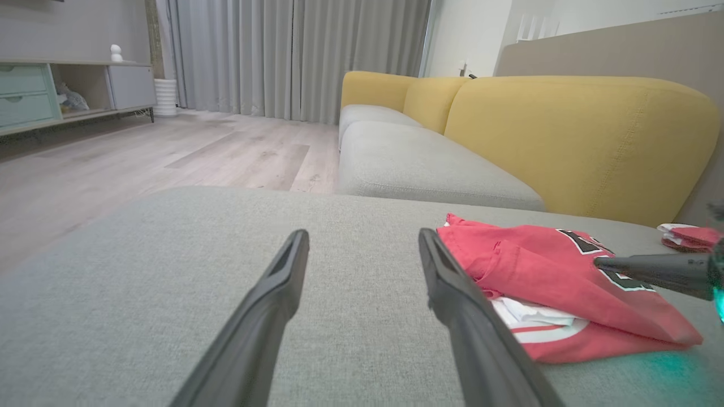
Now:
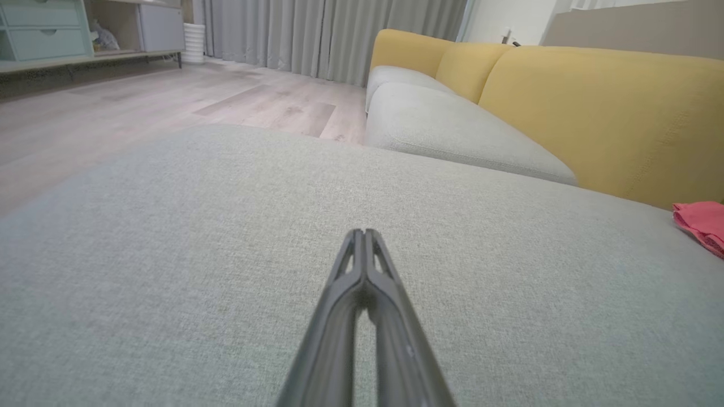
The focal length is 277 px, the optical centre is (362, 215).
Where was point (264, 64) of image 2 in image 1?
[238, 111]
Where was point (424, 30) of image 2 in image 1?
[388, 67]
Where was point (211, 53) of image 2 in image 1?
[184, 105]
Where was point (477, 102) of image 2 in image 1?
[443, 132]
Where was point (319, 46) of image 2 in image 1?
[290, 91]
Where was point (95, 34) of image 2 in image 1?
[63, 97]
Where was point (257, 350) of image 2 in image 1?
out of view
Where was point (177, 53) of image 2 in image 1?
[149, 108]
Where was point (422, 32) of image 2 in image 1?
[386, 69]
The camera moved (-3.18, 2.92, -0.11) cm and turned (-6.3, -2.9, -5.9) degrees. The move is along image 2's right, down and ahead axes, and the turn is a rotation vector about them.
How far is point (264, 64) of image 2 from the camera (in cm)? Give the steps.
In image 1: (238, 111)
Lens distortion: small
With the camera's turn undone = (238, 111) rotated by (6.3, 2.9, 5.9) degrees = (262, 65)
Shift in x = 262 - 264 = -2 px, too small to triangulate
Estimated depth ≈ 339.2 cm
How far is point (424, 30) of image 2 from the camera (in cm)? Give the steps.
In image 1: (388, 67)
Lens distortion: small
With the camera's turn undone = (388, 67) rotated by (6.3, 2.9, 5.9) degrees = (422, 28)
Shift in x = 422 - 424 = -2 px, too small to triangulate
Estimated depth ≈ 318.1 cm
